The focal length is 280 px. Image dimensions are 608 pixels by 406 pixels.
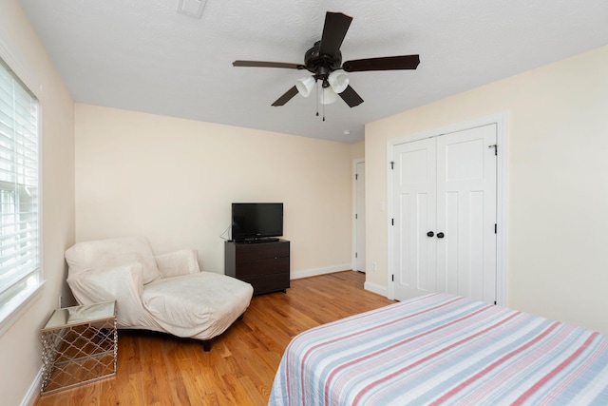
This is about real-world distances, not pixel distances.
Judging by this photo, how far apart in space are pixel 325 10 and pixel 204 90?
1608 millimetres

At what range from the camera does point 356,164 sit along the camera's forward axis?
5.23 meters

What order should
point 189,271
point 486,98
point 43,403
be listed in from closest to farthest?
point 43,403 < point 486,98 < point 189,271

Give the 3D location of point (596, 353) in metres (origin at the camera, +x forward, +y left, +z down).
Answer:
(1.20, -1.27, 0.65)

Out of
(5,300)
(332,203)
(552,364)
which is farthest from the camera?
(332,203)

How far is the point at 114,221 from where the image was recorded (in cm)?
329

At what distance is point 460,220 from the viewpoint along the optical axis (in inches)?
117

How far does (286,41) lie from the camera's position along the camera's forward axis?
77.1 inches

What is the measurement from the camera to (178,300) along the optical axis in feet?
7.88

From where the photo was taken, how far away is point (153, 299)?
7.97ft

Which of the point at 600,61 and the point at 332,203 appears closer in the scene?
the point at 600,61

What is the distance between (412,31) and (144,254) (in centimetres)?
322

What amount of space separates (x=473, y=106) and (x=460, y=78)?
0.43m

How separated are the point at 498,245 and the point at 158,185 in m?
3.92

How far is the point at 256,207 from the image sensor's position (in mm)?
3988

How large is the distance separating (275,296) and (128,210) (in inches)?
85.7

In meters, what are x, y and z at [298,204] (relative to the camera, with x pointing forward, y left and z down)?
(4.70, 0.09, 0.03)

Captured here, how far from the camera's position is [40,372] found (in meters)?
1.91

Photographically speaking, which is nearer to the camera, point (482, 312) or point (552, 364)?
point (552, 364)

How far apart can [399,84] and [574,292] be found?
2272 mm

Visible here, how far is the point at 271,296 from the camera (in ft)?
12.7

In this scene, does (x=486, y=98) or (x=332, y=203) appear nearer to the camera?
(x=486, y=98)

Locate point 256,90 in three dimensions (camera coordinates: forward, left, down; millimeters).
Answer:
(2795, 487, -1137)
